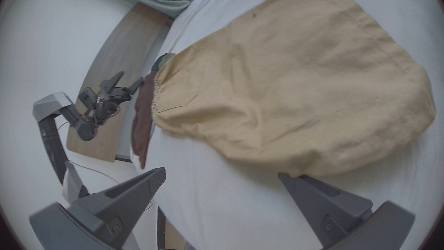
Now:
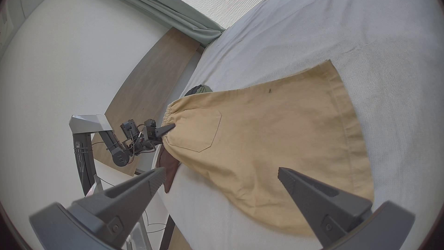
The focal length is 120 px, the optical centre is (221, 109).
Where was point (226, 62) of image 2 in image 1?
[191, 25]
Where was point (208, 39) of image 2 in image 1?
[176, 10]
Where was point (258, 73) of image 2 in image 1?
[219, 24]
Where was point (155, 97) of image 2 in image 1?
[124, 76]
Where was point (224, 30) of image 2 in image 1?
[192, 0]
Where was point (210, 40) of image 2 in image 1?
[179, 11]
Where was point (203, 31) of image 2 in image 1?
[171, 2]
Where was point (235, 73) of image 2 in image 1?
[198, 32]
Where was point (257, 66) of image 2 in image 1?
[218, 18]
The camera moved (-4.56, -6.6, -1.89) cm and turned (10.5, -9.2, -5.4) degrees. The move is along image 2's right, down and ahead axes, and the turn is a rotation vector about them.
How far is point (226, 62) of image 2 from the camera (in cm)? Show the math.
In image 1: (191, 25)
Lens distortion: too large to triangulate
Estimated depth ≈ 57.9 cm
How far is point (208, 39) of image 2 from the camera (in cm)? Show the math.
In image 1: (176, 10)
Lens distortion: too large to triangulate
Estimated depth ≈ 118.9 cm
